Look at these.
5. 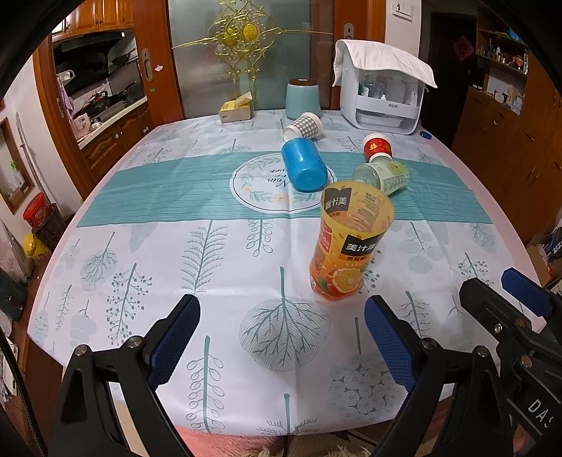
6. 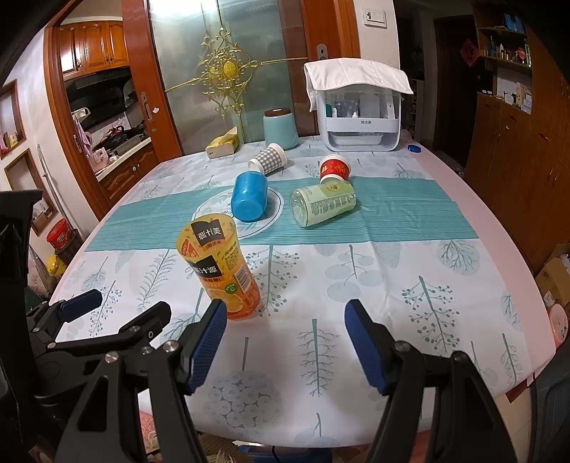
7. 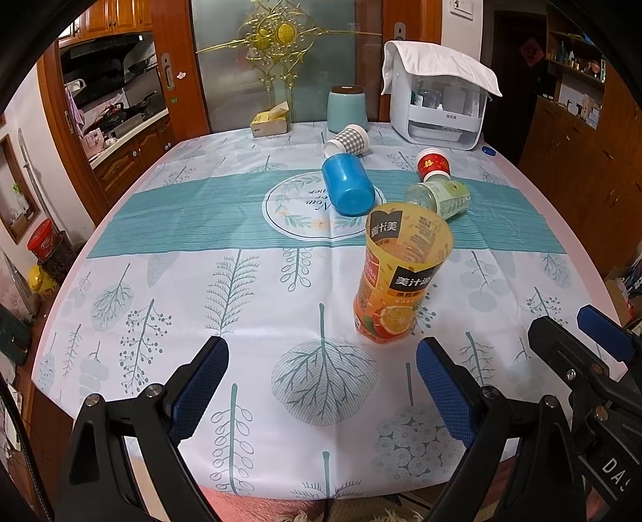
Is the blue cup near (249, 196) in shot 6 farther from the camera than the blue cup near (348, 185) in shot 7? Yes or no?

yes

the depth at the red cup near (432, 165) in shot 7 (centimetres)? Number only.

37.9

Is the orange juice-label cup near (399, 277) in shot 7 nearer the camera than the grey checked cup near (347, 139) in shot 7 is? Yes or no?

yes

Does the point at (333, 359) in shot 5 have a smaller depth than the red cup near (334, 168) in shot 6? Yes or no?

yes

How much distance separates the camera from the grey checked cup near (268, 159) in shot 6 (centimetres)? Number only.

51.7

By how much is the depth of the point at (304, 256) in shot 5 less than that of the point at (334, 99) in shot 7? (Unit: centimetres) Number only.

25.1

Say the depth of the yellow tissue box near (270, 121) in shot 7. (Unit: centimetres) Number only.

59.1

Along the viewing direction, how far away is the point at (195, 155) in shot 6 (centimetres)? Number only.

80.2

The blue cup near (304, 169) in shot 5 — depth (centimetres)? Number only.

33.7

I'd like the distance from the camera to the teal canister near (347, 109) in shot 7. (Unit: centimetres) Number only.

54.5

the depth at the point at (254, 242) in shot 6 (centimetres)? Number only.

37.0

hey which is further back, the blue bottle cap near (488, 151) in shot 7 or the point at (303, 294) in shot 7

blue bottle cap near (488, 151) in shot 7

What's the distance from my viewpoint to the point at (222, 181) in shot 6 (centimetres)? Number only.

56.3

